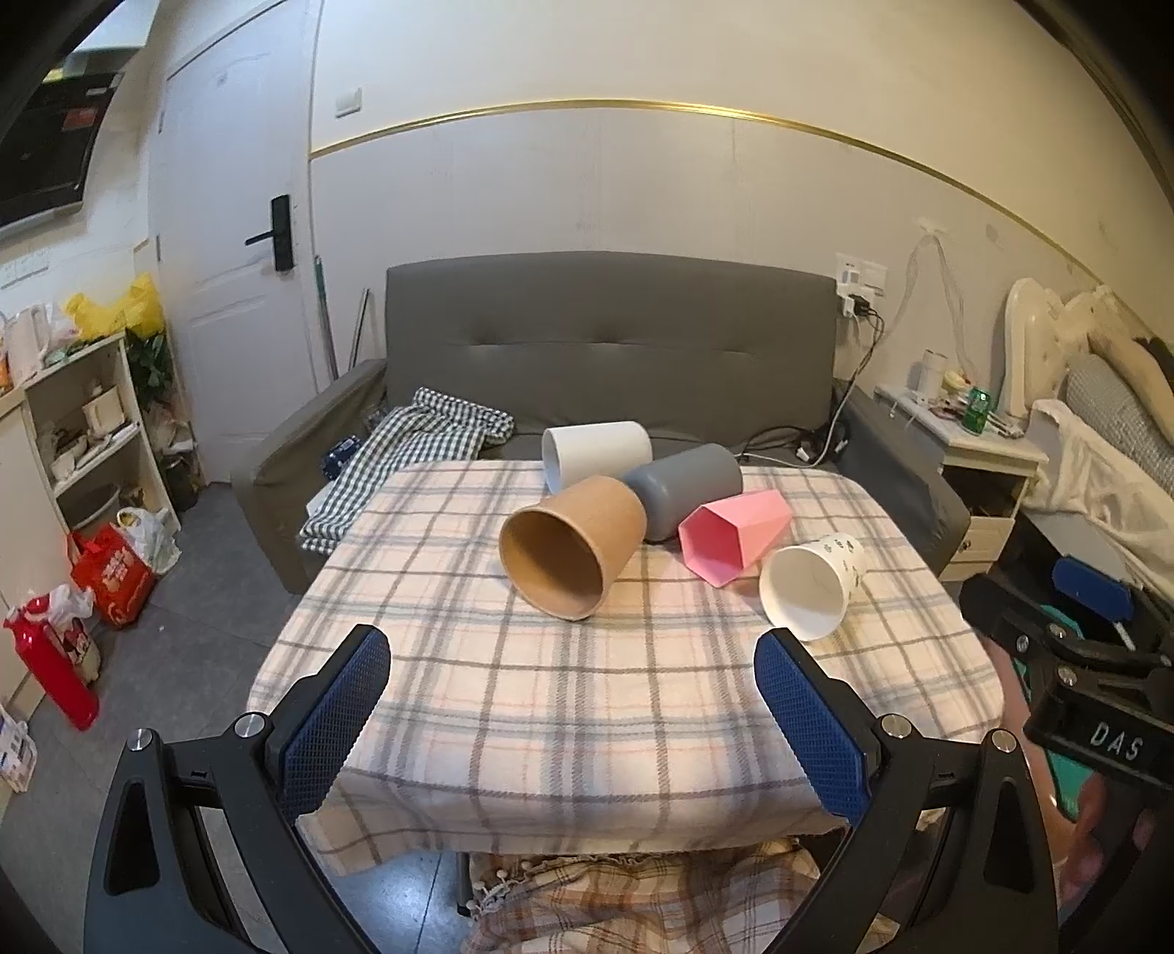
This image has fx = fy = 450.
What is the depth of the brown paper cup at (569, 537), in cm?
34.4
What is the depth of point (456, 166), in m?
0.907
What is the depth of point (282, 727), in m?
0.064
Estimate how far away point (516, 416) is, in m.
1.093
